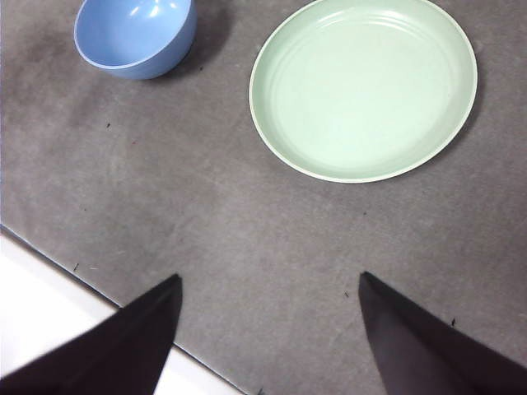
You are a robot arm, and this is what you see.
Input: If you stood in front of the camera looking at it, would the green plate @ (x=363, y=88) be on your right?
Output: no
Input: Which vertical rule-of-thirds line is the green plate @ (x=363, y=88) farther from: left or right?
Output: left
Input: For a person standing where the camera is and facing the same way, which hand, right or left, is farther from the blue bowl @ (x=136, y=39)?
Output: right
